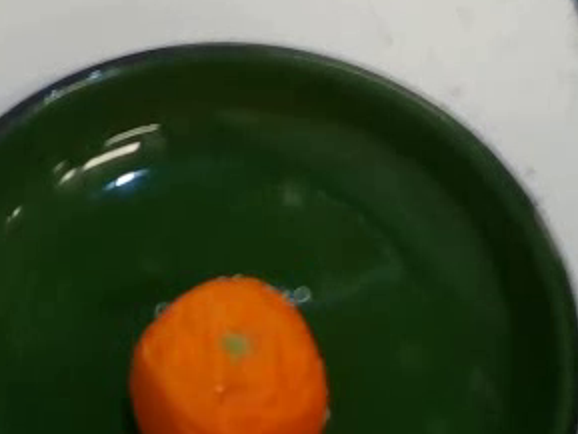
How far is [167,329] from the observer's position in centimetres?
36.8

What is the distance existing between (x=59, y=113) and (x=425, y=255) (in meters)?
0.140

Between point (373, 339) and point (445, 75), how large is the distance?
119mm

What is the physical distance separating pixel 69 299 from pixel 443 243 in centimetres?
13.3

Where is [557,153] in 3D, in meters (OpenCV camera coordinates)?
(0.099, -0.023, 0.463)

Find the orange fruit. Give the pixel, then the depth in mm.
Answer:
[229,383], 357 mm

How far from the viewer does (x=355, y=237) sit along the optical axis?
0.436 m

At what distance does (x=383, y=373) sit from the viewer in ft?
1.345

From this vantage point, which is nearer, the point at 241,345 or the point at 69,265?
the point at 241,345

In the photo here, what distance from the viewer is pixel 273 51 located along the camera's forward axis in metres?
0.450

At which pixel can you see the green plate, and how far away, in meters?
(439, 221), 0.433 meters

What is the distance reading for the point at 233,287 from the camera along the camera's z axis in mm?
377

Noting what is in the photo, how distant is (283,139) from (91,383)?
116 mm

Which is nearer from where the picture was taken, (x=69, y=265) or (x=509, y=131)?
(x=69, y=265)

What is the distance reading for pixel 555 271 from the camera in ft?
1.327

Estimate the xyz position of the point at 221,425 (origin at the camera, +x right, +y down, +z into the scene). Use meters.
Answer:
(-0.020, 0.062, 0.354)

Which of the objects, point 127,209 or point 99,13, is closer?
point 127,209

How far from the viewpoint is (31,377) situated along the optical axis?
40.2cm

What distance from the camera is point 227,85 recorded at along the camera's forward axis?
17.69 inches
